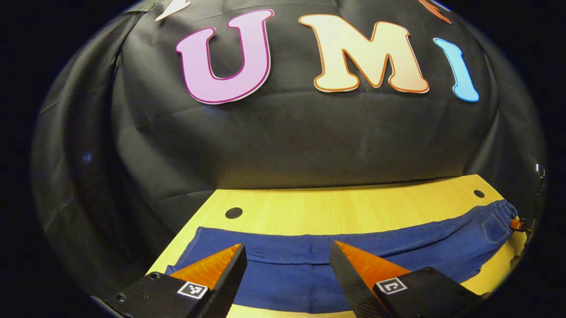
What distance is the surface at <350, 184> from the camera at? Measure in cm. Roughly 54.6 centimeters from the viewpoint.
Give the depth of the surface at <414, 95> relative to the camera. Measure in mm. Depth: 360 millimeters.
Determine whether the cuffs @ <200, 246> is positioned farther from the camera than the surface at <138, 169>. No
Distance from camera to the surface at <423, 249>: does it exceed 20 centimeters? Yes
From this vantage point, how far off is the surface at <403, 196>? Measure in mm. That's 453 millimeters.
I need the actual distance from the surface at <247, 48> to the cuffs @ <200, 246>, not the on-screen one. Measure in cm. About 57.4 centimeters, straight-line.
